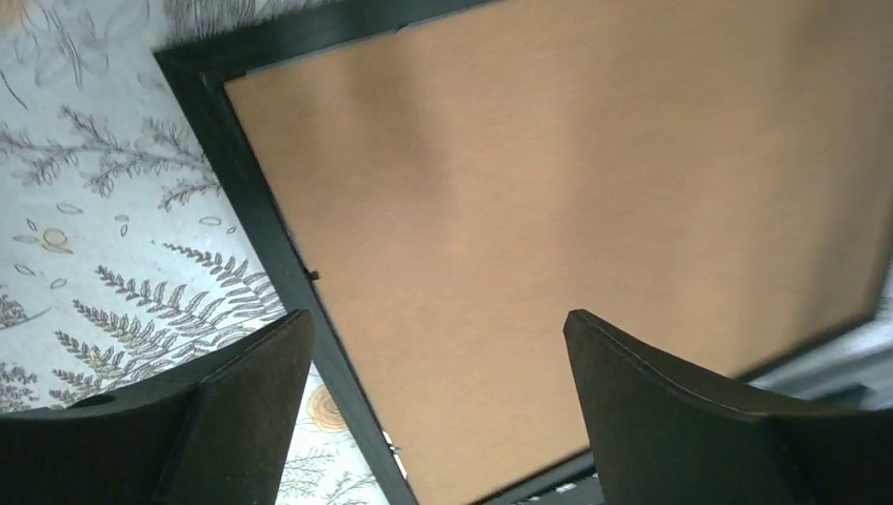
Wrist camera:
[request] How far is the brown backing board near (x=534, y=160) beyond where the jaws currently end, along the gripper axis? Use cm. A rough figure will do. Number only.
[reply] 11
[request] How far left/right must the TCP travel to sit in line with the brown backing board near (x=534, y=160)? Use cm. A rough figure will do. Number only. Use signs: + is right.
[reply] 5
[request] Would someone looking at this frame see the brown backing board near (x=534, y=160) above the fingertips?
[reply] yes
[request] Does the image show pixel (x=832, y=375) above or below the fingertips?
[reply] below
